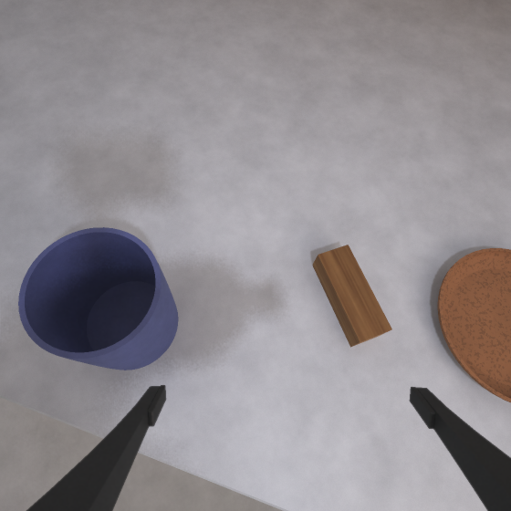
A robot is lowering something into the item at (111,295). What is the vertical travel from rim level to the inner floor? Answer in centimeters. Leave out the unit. 11
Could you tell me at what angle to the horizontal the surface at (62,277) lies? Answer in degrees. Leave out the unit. 89
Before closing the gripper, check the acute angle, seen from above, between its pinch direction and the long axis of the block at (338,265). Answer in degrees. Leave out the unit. 69
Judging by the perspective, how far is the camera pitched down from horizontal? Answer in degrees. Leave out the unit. 66
